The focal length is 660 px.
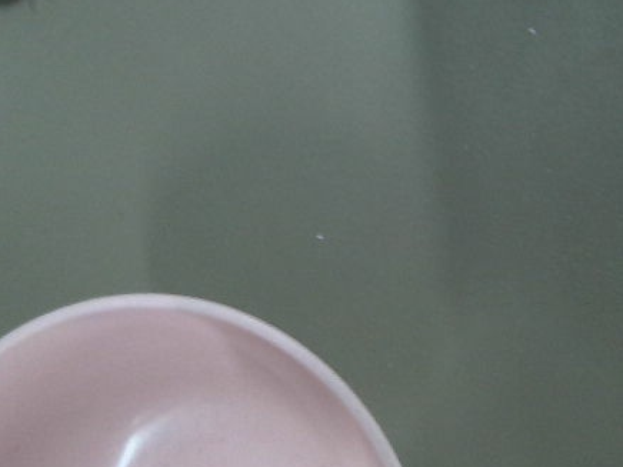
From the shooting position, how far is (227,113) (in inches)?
12.35

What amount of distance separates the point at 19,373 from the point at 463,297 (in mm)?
166

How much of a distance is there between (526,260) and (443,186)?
4.6 cm

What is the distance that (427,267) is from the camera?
0.277m

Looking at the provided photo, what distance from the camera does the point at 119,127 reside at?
336 millimetres

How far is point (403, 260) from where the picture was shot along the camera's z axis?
0.281 metres

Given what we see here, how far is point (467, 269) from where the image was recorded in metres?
0.271

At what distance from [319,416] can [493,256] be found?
11.2 cm

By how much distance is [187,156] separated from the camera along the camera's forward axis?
0.321 m

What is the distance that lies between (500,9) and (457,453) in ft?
0.608

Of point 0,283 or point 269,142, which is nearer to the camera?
point 269,142

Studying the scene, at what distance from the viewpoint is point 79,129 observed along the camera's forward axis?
34.5cm

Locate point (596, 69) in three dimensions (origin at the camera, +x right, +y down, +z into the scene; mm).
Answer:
(113, -65, 253)

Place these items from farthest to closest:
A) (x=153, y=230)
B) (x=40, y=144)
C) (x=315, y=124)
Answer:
1. (x=40, y=144)
2. (x=153, y=230)
3. (x=315, y=124)

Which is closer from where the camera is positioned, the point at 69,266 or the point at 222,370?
the point at 222,370

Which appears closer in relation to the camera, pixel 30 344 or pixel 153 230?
pixel 30 344

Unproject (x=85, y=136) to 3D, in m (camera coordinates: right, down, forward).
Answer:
(-0.114, -0.049, 0.344)

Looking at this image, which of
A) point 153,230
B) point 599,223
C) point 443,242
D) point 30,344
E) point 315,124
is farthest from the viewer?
point 153,230

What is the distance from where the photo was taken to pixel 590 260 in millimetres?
253

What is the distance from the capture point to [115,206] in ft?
1.102

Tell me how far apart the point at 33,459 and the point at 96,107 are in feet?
0.644

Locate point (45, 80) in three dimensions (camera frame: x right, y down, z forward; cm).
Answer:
(-13.8, -7.9, 35.4)

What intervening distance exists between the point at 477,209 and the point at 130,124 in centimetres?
17.6
